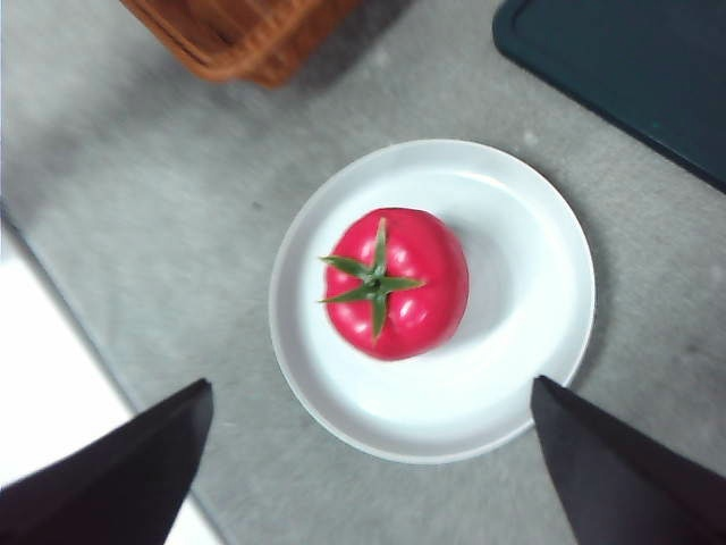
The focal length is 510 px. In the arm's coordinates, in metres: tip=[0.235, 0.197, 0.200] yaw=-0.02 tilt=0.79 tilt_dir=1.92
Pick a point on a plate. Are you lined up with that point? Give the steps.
Plate: pixel (533, 227)
Spot straight below the gripper: (476, 429)
Gap right in the picture ≈ 0.039 m
Gap up in the picture ≈ 0.110 m
Picture right, in the arm's axes = (cos(yaw), sin(yaw)) = (cos(-0.02), sin(-0.02)) = (1.000, -0.020)
Picture up, in the arm's axes = (-sin(yaw), cos(yaw)) = (0.020, 1.000)
Move = gap right × picture right + gap up × picture up = 0.039 × (1.000, -0.020) + 0.110 × (0.020, 1.000) = (0.041, 0.109) m
Target = tip + move = (0.235, 0.197) + (0.041, 0.109) = (0.276, 0.306) m
Length of the move = √(0.041² + 0.109²) = 0.116 m
Lined up (within 0.02 m)? 0.116 ≥ 0.02, so no
